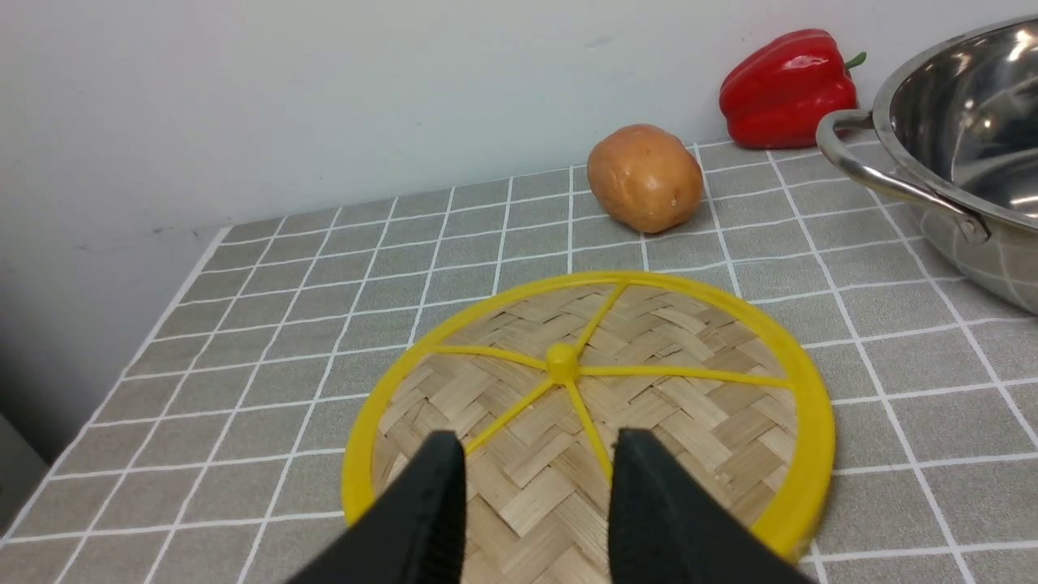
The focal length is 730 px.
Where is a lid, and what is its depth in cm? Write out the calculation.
Pixel: (648, 357)
Opposite edges: (352, 427), (835, 427)
Apparent size = 835 - 352 = 483 px
True size: about 21.7 cm
Depth = focal length * true size / apparent size = 730 * 21.7 / 483 = 32.8 cm
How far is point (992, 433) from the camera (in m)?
0.30
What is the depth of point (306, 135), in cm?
57.4
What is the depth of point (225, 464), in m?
0.38
